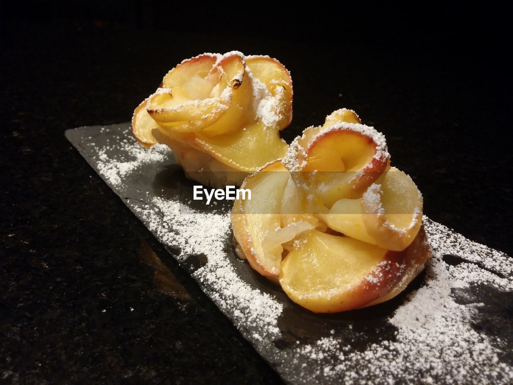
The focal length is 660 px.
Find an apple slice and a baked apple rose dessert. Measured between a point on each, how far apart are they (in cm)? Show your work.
Apple slice: pixel (338, 272), depth ~ 24.3 cm
Baked apple rose dessert: pixel (334, 219), depth ~ 24.9 cm
Difference across the image ~ 1.9 cm
Depth difference = 24.9 - 24.3 = 0.6 cm
Straight-line distance = sqrt(difference across the image**2 + depth difference**2) = sqrt(1.9**2 + 0.6**2) = 2.0 cm
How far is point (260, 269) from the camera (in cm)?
25.6
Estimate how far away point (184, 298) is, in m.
0.255
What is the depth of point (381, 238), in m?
0.238
